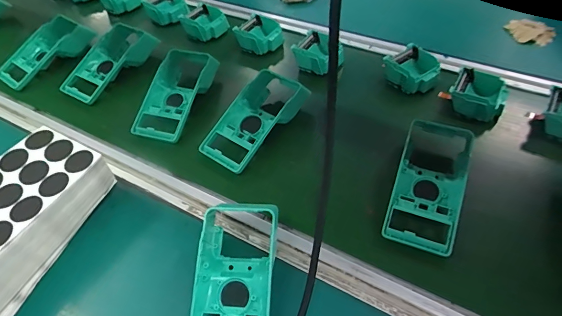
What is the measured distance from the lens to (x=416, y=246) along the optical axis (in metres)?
0.443

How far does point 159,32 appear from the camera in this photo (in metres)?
0.827

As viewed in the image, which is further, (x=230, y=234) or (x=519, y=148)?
(x=519, y=148)

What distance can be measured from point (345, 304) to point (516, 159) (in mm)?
362

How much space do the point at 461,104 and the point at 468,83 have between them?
0.039 m

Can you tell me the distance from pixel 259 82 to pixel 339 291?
0.344 metres

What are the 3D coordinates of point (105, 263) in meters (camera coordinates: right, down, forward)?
(-0.210, 0.127, 0.444)

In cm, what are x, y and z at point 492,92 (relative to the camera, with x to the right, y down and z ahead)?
(33.5, -10.3, 58.5)

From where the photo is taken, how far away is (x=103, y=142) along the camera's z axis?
0.591 metres

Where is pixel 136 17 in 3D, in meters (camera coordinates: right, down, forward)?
(-0.332, -0.324, 0.851)

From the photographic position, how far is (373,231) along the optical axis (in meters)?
0.477

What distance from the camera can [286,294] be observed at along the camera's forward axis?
1.359ft

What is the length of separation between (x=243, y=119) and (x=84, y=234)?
269mm

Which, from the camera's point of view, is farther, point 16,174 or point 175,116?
point 175,116

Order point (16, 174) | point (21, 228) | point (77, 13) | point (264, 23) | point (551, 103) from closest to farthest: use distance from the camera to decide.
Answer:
point (21, 228) < point (16, 174) < point (551, 103) < point (264, 23) < point (77, 13)

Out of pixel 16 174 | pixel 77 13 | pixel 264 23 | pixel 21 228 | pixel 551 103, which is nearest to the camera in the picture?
pixel 21 228

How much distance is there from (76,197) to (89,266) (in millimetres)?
84

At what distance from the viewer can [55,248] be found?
1.463 ft

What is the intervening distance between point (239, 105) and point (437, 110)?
12.52 inches

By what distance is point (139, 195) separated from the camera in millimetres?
509

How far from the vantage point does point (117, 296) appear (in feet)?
1.381

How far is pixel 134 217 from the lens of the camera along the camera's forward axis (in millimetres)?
483

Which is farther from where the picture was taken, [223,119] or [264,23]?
[264,23]
